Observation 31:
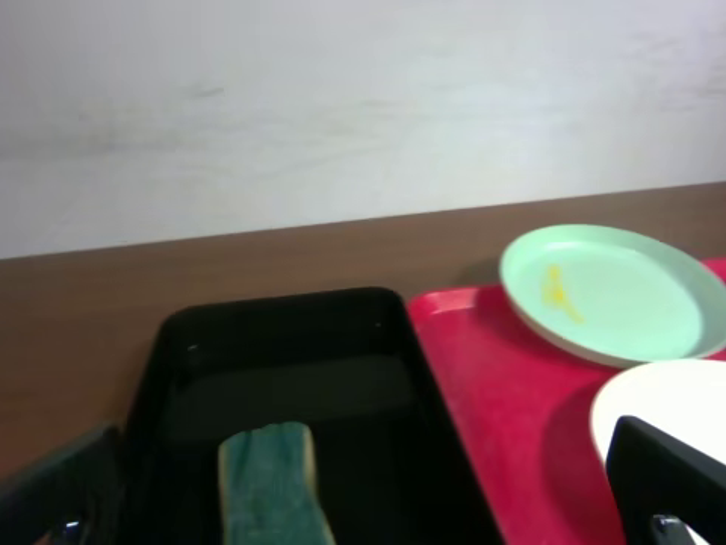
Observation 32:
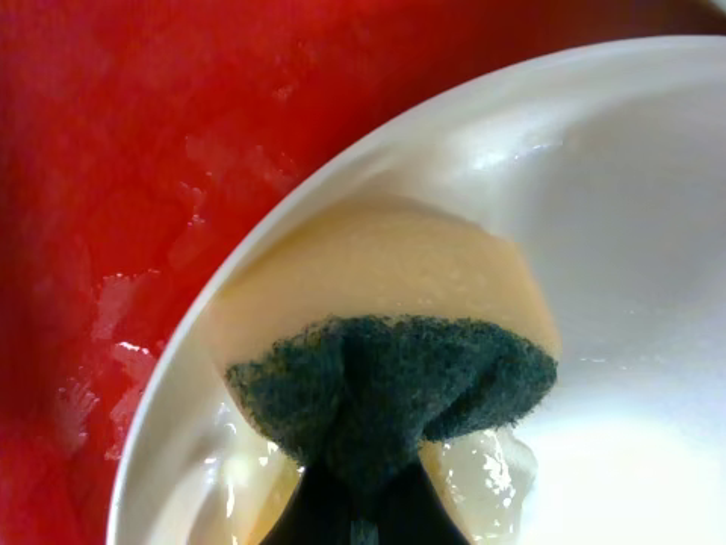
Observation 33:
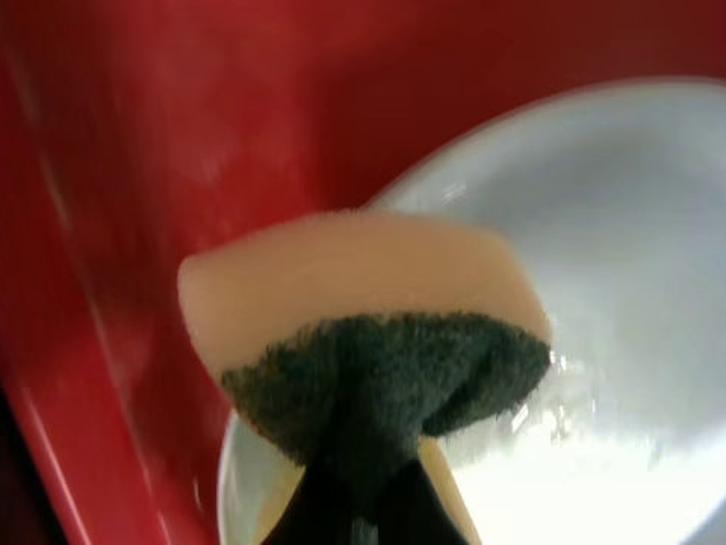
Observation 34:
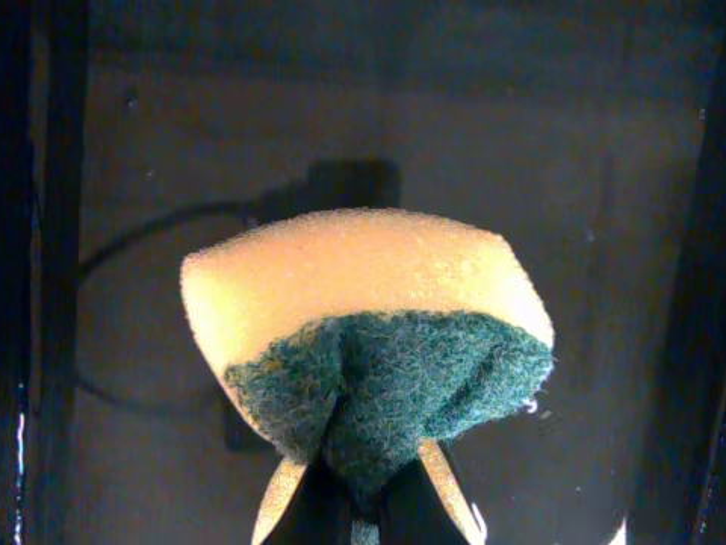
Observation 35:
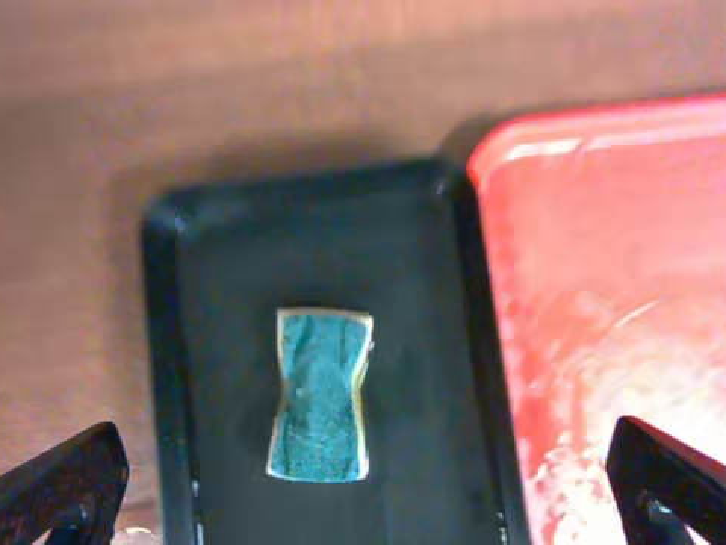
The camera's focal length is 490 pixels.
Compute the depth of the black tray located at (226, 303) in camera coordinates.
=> Approximately 30.3 centimetres
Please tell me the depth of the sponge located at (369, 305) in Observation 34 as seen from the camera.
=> Approximately 7.1 centimetres
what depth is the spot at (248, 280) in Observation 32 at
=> Approximately 9.1 centimetres
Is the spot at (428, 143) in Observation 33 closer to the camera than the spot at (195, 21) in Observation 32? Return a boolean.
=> False
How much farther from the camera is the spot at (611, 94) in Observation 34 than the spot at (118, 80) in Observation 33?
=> 2.2 centimetres
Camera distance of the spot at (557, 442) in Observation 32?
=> Approximately 10.5 centimetres
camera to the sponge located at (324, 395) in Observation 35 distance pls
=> Approximately 27.0 centimetres
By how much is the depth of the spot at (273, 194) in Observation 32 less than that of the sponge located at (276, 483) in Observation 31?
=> 16.6 centimetres
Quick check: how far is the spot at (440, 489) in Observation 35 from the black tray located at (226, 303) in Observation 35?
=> Approximately 17.1 centimetres
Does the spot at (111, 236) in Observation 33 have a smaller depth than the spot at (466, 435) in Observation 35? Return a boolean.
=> True
